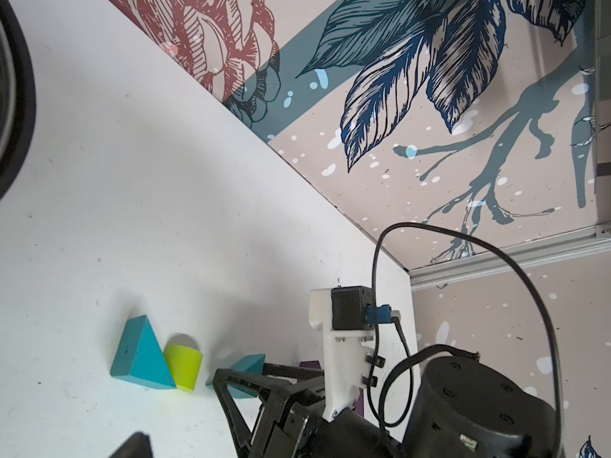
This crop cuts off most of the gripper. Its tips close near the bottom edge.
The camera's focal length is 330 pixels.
The lateral offset of the teal triangle at (x=140, y=365) from the gripper fingertips is 105 millimeters left.
Looking down the gripper's axis, the fingertips are behind the teal triangle at (x=140, y=365) by 113 millimeters.
